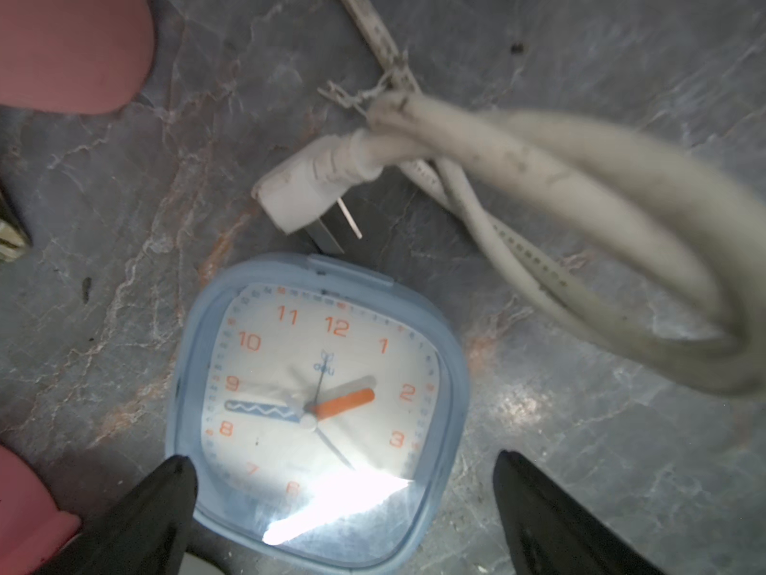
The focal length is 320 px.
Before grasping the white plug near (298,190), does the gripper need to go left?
yes
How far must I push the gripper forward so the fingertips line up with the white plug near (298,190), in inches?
Something like 1.2 inches.
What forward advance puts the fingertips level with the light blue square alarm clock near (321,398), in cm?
Approx. 1.7 centimetres.
